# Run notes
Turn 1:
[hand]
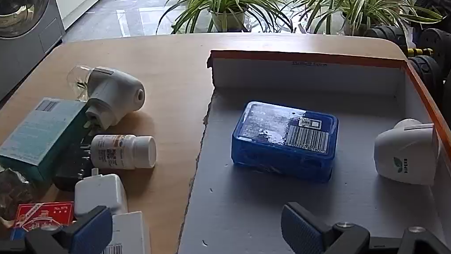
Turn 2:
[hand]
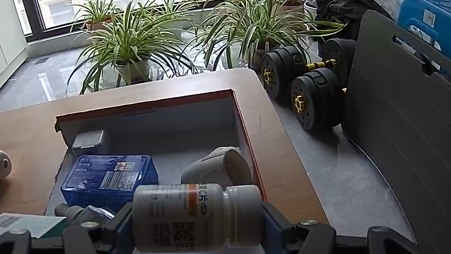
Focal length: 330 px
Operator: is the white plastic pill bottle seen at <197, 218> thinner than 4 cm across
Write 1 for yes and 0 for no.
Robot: 1
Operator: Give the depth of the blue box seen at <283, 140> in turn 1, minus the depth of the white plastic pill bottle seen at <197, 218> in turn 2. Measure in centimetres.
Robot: 14.3 cm.
